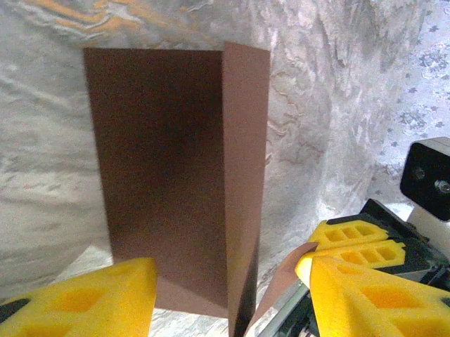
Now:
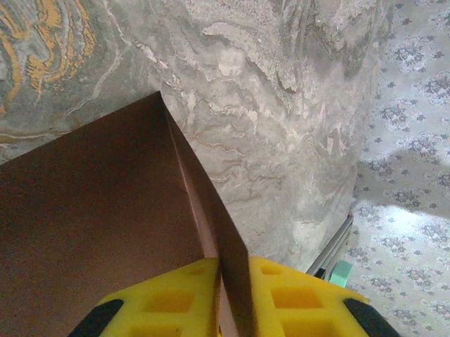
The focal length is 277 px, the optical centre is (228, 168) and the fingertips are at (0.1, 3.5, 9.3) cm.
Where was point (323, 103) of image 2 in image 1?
[361, 87]
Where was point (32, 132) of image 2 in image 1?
[163, 17]
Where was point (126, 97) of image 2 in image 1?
[231, 14]
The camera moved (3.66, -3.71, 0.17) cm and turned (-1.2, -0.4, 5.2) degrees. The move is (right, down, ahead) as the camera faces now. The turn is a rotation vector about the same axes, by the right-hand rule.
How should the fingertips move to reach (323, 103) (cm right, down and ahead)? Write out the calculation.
In image 1: (361, 87)
Lens distortion: small
Without the rotation = (361, 87) rotated by (1.2, 0.4, -5.2) degrees = (356, 68)
Parallax in y = 68 - 103 = -35 px
Pixels from centre = 68 - 168 = -100 px
Depth = (focal length * move down - pixels from centre * move ahead) / parallax = (277 * (-3.71) - (-100) * 0.17) / (-35) = (-1027.67 - (-17)) / (-35) = -1010.67 / (-35) = 28.9 cm
Right of the camera = (x - centre x) * depth / focal length = (323 - 228) * 28.9 / 277 = 9.9 cm
Down from the camera = (y - centre y) * depth / focal length = (103 - 168) * 28.9 / 277 = -6.8 cm
Offset = (right, down, depth) - fingertips = (9.9, -6.8, 28.9) - (0.1, 3.5, 9.3) = (9.8, -10.3, 19.6) cm
Between the fingers? no
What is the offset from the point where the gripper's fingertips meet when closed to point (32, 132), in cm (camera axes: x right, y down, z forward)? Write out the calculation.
In image 1: (163, 17)
Lens distortion: small
Without the rotation = (163, 17) rotated by (1.2, 0.4, -5.2) degrees = (150, 16)
Parallax in x = 150 - 32 = 118 px
Pixels from centre = 150 - 228 = -78 px
Depth = (focal length * move right - pixels from centre * move ahead) / parallax = (277 * 3.66 - (-78) * 0.17) / 118 = (1013.82 - (-13.26)) / 118 = 1027.08 / 118 = 8.7 cm
Right of the camera = (x - centre x) * depth / focal length = (32 - 228) * 8.7 / 277 = -6.2 cm
Down from the camera = (y - centre y) * depth / focal length = (132 - 168) * 8.7 / 277 = -1.1 cm
Offset = (right, down, depth) - fingertips = (-6.2, -1.1, 8.7) - (0.1, 3.5, 9.3) = (-6.3, -4.6, -0.6) cm
Between the fingers? no
